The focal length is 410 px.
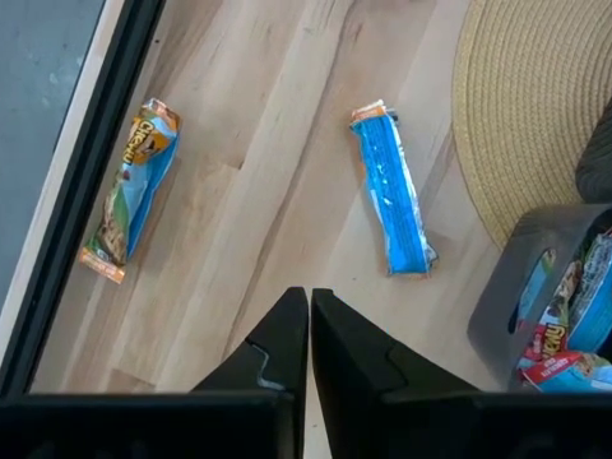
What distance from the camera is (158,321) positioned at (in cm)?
31.6

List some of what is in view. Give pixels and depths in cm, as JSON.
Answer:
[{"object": "orange-and-green bar", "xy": [130, 189], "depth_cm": 28.0}, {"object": "blue bar", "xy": [394, 208], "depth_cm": 29.0}, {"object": "mat", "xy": [522, 115], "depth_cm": 31.4}]

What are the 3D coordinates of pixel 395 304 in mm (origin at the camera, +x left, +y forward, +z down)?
(-68, 323, 57)

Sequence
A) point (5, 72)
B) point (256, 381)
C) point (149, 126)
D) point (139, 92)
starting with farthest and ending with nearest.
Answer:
point (5, 72) > point (139, 92) > point (149, 126) > point (256, 381)

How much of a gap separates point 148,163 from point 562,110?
302mm

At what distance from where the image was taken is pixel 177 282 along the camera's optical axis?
31.4cm

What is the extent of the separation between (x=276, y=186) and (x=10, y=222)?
1.160 m

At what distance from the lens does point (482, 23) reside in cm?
30.7

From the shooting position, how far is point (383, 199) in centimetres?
29.1

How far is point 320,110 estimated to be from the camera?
30.7cm

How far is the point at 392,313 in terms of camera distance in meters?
0.323

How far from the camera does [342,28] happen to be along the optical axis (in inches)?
11.93

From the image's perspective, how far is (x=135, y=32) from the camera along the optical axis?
0.927ft

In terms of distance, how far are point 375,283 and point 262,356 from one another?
261 mm

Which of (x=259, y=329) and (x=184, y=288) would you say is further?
(x=184, y=288)

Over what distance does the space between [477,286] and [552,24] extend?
19.5cm

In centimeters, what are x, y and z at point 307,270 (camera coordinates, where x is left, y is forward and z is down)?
(-0.1, 31.8, 3.2)

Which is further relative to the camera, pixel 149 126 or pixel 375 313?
pixel 375 313
